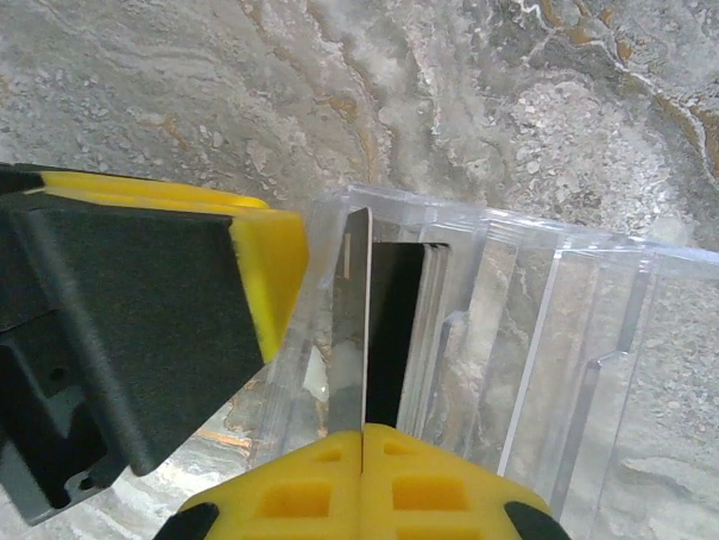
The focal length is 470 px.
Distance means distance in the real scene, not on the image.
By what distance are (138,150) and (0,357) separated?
0.105 m

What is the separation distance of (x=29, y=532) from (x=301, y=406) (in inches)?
4.54

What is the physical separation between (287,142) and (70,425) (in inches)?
4.24

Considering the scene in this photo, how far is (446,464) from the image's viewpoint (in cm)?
7.4

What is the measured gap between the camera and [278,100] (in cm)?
16.1

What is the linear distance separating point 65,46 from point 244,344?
14.5 centimetres

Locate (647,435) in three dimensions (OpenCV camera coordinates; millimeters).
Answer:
(93, 54, 148)

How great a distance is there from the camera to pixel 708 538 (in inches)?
5.75

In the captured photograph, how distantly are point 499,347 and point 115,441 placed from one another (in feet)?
0.373

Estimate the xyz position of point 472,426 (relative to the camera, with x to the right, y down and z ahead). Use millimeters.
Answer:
(38, 52, 154)

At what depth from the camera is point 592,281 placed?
150 mm

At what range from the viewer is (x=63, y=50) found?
6.66 inches

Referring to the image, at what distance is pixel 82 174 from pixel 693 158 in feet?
0.599

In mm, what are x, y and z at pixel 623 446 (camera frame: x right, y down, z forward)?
(86, 57, 149)

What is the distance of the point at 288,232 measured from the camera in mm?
118

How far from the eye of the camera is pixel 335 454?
3.13 inches

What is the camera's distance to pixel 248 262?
9.8 centimetres

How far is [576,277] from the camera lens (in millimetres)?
151
